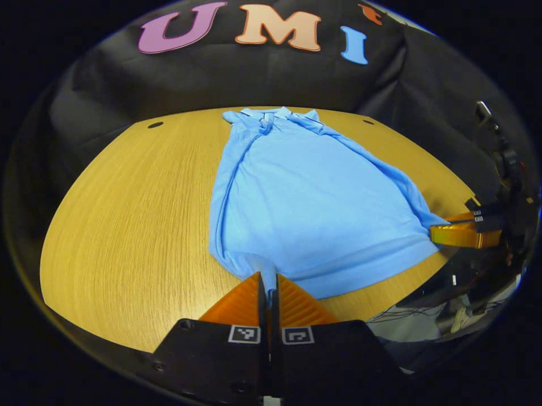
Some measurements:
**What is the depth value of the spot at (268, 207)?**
207 millimeters

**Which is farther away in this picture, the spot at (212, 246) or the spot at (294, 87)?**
the spot at (294, 87)

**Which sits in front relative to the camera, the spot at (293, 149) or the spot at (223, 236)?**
the spot at (223, 236)

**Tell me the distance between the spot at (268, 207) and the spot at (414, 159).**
498 millimeters

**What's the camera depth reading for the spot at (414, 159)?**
399 millimeters

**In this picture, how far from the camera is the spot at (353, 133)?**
458 millimeters

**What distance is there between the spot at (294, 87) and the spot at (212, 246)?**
713 millimeters

